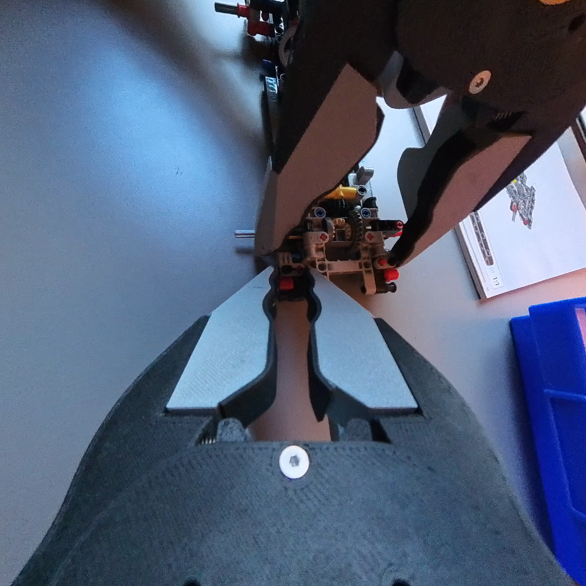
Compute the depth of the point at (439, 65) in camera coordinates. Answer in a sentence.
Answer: The camera sees the point at (439, 65) at a depth of 7.2 centimetres.
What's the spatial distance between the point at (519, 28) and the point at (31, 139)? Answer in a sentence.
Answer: In the real scene, the point at (519, 28) and the point at (31, 139) are separated by 21.7 centimetres, point to point.
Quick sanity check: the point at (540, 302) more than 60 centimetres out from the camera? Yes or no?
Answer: No
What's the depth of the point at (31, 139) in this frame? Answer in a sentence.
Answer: The point at (31, 139) is at a depth of 13.6 centimetres.
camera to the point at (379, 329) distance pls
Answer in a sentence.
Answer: The distance between the camera and the point at (379, 329) comes out to 9.0 centimetres.
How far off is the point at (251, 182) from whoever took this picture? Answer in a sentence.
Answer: Looking through the camera, the point at (251, 182) is about 17.0 centimetres away.
